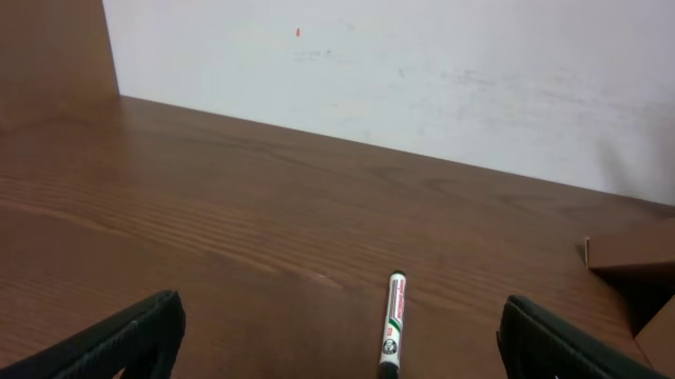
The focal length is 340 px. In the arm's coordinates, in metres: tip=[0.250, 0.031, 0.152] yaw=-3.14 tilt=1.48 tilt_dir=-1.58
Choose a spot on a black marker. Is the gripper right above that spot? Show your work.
Black marker: pixel (390, 357)
Spot straight below the gripper: below the image
Offset right in the image ≈ 0.058 m
Offset up in the image ≈ 0.089 m
Image right, in the arm's axes = (cos(yaw), sin(yaw)) = (cos(-3.14), sin(-3.14)) = (-1.000, -0.002)
Image up, in the arm's axes = (-sin(yaw), cos(yaw)) = (0.002, -1.000)
Move = offset right × image right + offset up × image up = 0.058 × (-1.000, -0.002) + 0.089 × (0.002, -1.000) = (-0.058, -0.089) m
New position = tip + move = (0.250, 0.031) + (-0.058, -0.089) = (0.192, -0.058) m
Distance to move = √((-0.058)² + (-0.089)²) = 0.106 m
Lined up (within 0.02 m)? 0.106 ≥ 0.02, so no
